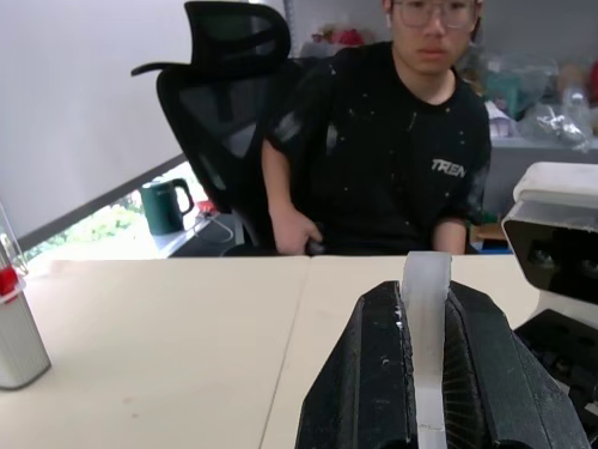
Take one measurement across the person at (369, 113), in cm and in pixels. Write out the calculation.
Physical span ~ 42.0 cm
Edges: (277, 114), (486, 113)
Span in the image = sqrt((486 - 277)**2 + (114 - 113)**2) = 209 px
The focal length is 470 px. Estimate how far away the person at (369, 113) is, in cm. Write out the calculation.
Depth = focal length * physical span / span in the image = 470 * 42.0 / 209 = 94.4 cm
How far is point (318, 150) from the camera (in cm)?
93.5
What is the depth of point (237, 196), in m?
1.05
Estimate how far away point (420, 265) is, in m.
0.10
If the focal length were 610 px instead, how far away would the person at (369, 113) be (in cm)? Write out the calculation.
Depth = focal length * physical span / span in the image = 610 * 42.0 / 209 = 122.6 cm
